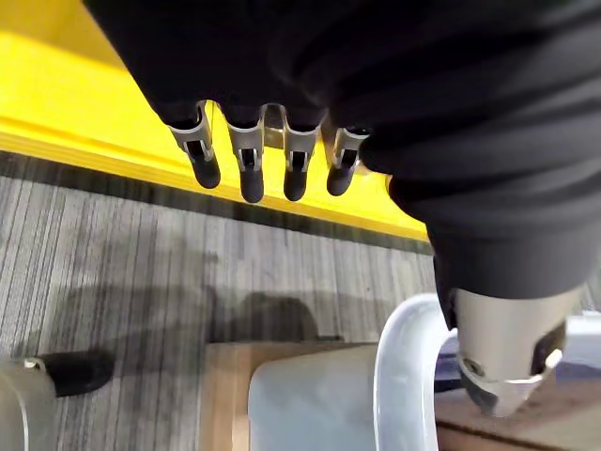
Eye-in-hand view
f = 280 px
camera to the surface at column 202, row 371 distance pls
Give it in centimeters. That's 54.1 centimeters.
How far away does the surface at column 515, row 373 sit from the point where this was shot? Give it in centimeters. Depth: 9.2 centimeters.
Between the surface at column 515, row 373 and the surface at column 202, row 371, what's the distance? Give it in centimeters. approx 56.6 centimeters
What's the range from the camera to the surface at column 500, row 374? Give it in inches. It's 3.7 inches away.
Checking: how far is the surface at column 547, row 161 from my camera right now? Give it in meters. That's 0.049 meters.
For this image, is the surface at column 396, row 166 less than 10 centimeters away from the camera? Yes.
